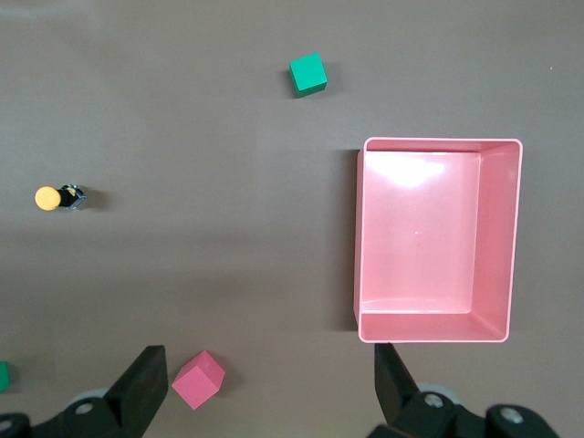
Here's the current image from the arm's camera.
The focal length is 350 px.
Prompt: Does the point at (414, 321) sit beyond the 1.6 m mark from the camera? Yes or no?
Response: no

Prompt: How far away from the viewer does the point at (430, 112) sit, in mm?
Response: approx. 621 mm

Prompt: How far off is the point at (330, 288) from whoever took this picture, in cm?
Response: approx. 65.6 cm

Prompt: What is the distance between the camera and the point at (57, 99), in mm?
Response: approx. 618 mm

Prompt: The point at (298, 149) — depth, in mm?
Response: approx. 628 mm

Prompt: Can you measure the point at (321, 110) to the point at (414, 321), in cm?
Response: approx. 41.0 cm

